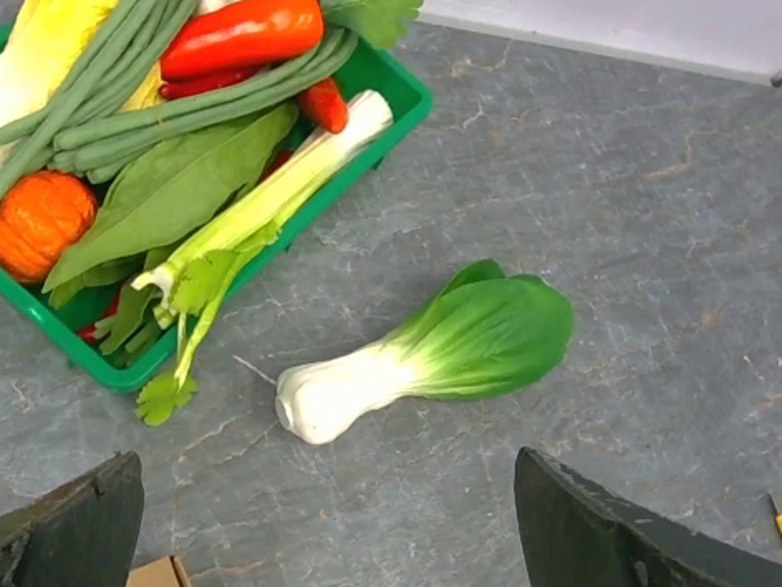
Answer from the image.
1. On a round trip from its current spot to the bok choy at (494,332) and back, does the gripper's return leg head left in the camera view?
yes
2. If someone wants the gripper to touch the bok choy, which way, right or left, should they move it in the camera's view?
right
